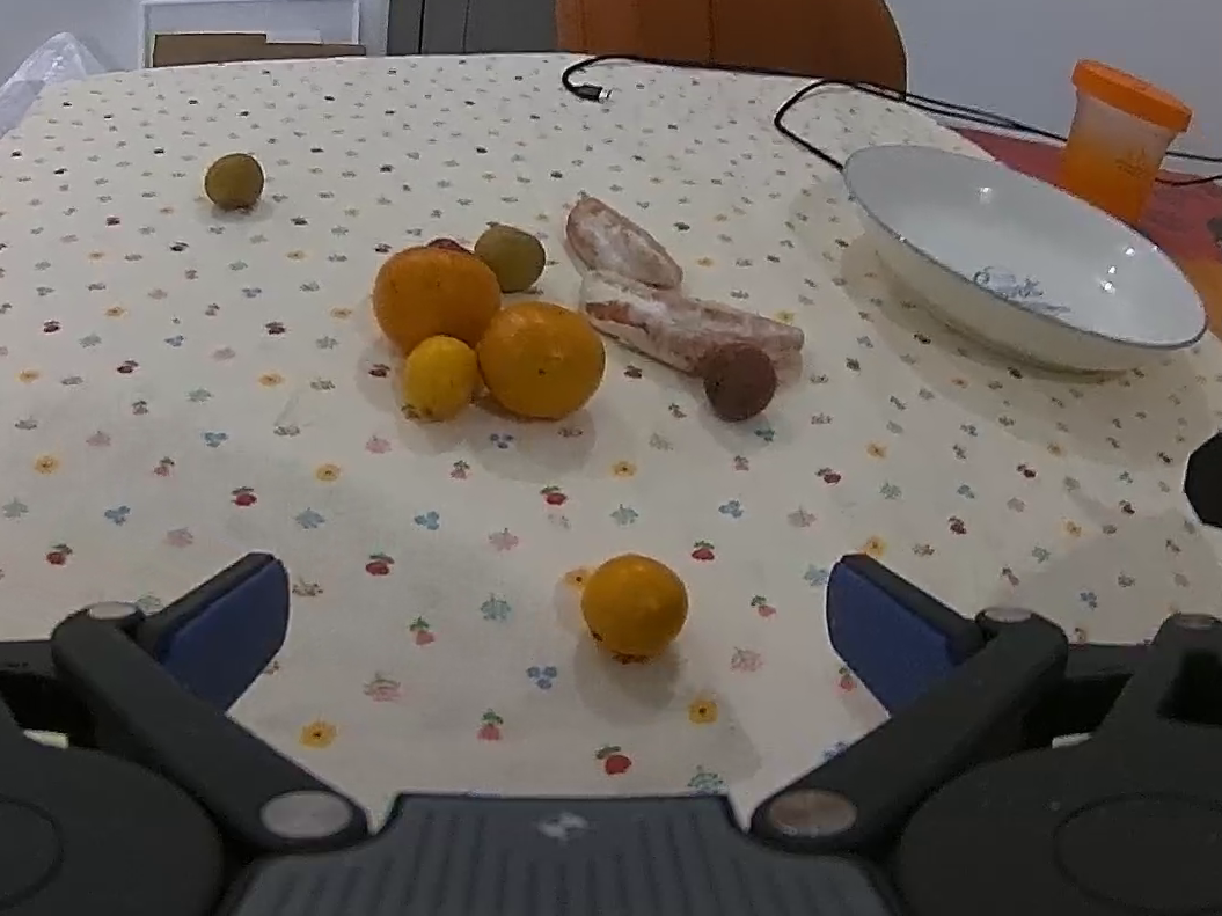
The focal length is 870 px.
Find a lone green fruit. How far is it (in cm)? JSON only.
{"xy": [233, 182], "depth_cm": 37.2}
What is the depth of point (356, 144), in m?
0.458
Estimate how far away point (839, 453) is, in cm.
28.3
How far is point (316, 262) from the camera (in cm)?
34.8
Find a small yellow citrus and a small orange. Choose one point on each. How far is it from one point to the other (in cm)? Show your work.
Small yellow citrus: at (440, 378), depth ≈ 26.6 cm
Small orange: at (633, 606), depth ≈ 19.8 cm
Gap in the image plane ≈ 7.6 cm
Depth gap = 26.6 - 19.8 = 6.8 cm
Total distance = sqrt(gap in the image plane^2 + depth gap^2) = sqrt(7.6^2 + 6.8^2) = 10.2 cm
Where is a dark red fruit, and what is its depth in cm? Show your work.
Pixel: (741, 381)
Edge pixels: (728, 343), (753, 417)
Size in pixels = sqrt((753 - 728)^2 + (417 - 343)^2) = 78 px
Real size ≈ 2.6 cm
Depth = focal length * real size / size in pixels = 870 * 2.6 / 78 = 29.0 cm
